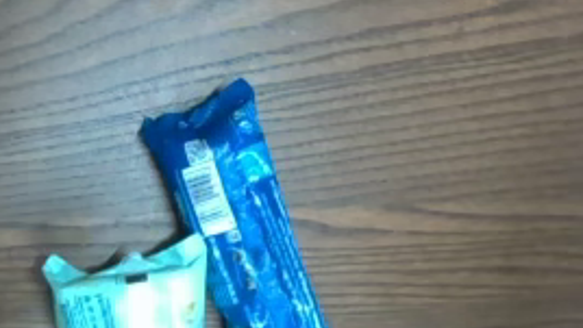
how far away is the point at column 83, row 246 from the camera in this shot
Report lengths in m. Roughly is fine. 0.35 metres.
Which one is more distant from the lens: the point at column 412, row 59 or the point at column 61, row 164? The point at column 412, row 59.
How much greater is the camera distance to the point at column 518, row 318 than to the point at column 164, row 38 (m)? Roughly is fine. 0.08 metres.
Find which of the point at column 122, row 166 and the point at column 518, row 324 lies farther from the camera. The point at column 518, row 324.
